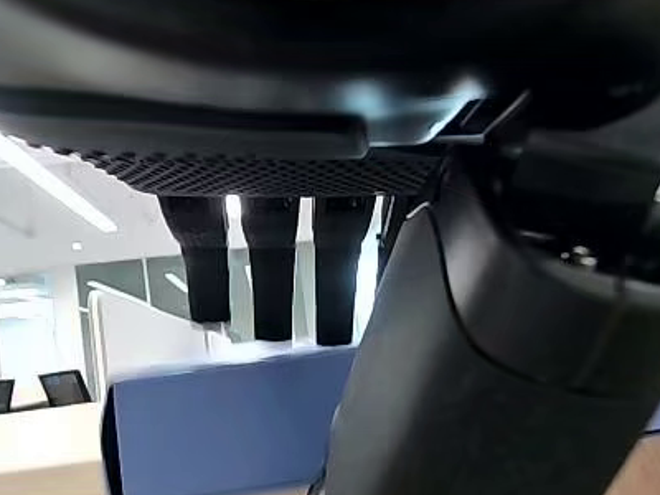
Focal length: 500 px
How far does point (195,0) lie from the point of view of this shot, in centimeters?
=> It's 5.0 centimeters away.
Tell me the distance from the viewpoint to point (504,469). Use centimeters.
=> Looks like 6.3 centimeters.
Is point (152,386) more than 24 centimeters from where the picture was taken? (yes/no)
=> No
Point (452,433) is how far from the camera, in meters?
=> It's 0.062 meters away.
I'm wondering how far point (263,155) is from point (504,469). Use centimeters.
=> Around 5.1 centimeters, point to point.
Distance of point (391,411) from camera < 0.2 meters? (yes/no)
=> Yes
